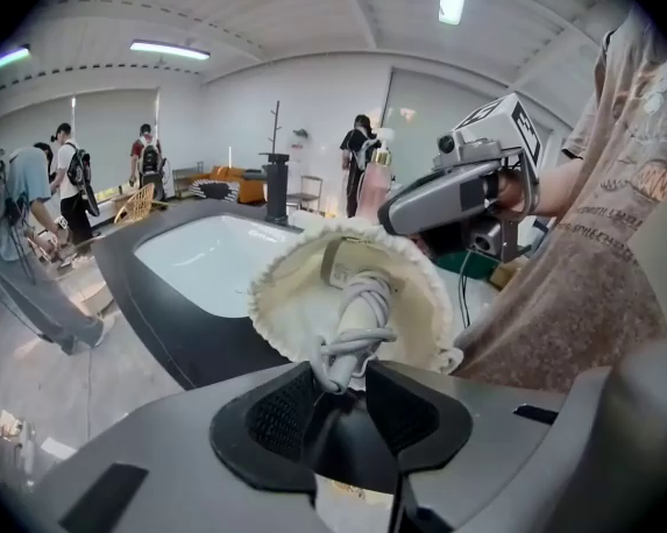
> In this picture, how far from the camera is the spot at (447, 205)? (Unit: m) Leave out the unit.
0.105
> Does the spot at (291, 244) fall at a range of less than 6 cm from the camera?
no
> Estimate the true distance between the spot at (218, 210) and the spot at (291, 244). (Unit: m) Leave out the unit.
0.582
